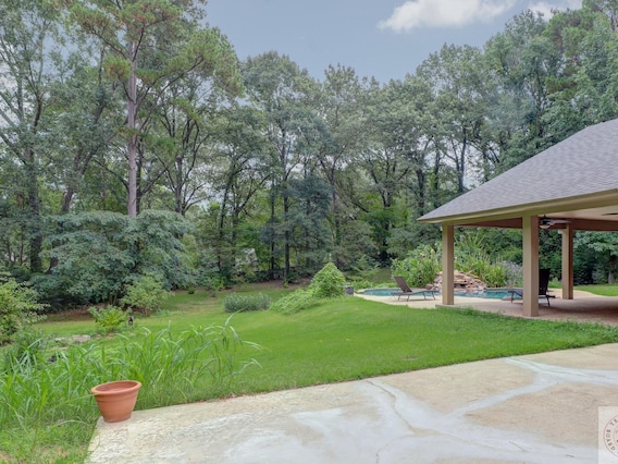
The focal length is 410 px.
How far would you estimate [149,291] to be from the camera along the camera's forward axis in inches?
608

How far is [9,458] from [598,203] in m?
8.02

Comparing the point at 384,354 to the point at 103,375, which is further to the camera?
the point at 384,354

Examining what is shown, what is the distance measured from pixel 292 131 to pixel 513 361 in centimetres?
2035

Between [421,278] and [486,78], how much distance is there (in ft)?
46.8

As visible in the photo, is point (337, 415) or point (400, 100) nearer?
point (337, 415)

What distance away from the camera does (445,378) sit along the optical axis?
436 centimetres

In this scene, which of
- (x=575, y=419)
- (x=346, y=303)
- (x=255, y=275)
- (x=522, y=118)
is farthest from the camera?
(x=255, y=275)

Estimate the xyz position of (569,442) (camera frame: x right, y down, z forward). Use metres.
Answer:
(1.73, 1.40, 2.71)

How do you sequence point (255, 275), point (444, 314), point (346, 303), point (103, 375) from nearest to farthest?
point (103, 375) → point (444, 314) → point (346, 303) → point (255, 275)

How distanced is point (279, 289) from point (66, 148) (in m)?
12.6

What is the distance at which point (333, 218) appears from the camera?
26.0 meters

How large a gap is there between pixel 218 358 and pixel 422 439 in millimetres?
2373

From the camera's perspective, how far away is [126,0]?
655 inches

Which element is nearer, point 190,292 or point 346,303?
point 346,303

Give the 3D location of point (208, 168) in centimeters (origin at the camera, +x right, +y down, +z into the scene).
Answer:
(-632, -400, 2598)

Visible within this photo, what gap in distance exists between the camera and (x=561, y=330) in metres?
6.61

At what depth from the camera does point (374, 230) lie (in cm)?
2638

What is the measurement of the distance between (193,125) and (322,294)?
51.2ft

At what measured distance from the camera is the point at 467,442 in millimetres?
2763

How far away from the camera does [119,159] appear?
2201 centimetres

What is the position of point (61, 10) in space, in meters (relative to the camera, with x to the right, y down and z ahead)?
(-10.04, -8.99, 16.86)

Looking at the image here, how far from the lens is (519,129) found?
848 inches
